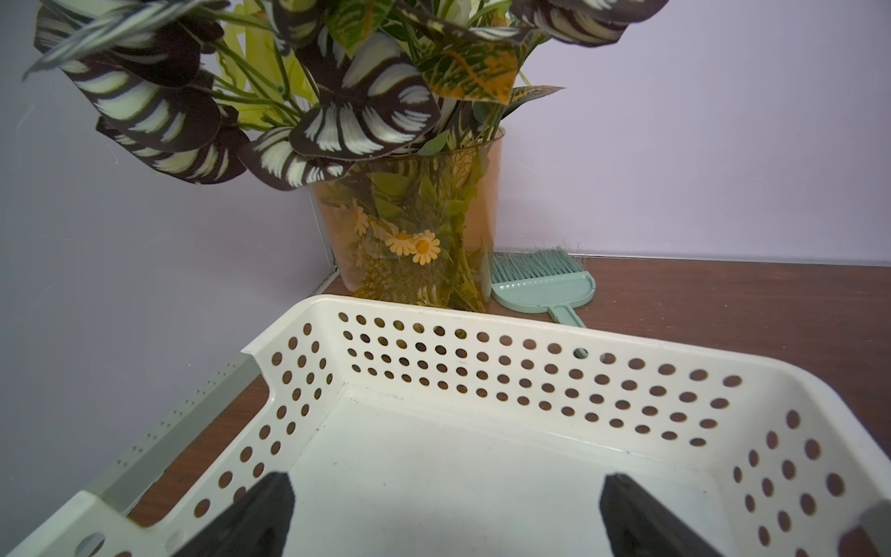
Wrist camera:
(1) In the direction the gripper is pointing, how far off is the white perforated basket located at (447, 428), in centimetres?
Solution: 10.5 cm
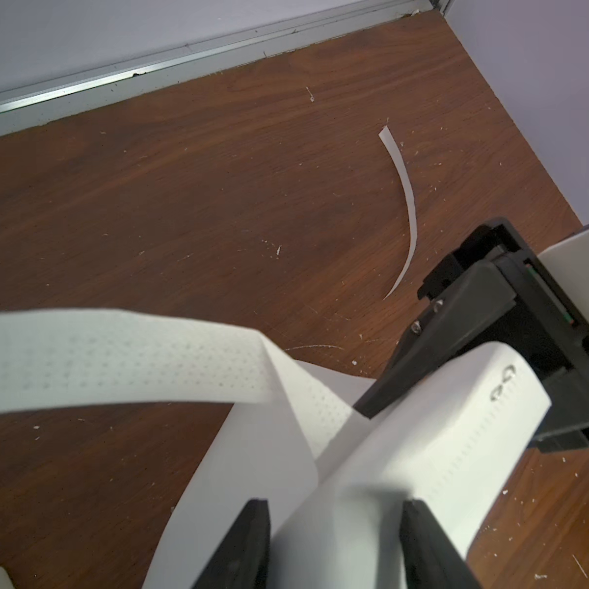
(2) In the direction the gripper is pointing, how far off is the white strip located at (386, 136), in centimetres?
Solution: 42.1 cm
